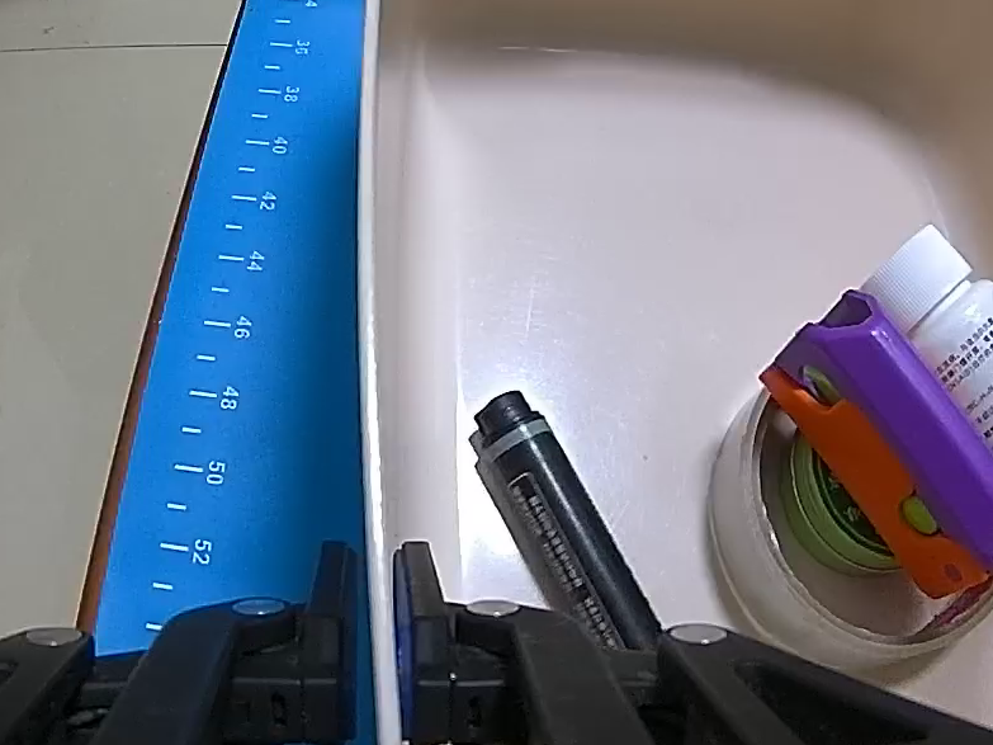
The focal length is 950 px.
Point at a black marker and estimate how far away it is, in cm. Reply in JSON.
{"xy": [563, 510], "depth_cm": 20.7}
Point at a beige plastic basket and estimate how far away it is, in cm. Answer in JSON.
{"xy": [625, 118], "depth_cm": 27.6}
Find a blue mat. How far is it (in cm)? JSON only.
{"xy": [282, 118], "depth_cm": 27.0}
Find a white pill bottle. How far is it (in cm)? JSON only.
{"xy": [979, 345], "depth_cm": 17.7}
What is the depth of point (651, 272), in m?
0.252
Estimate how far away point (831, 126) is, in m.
0.279
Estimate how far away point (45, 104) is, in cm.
86.2
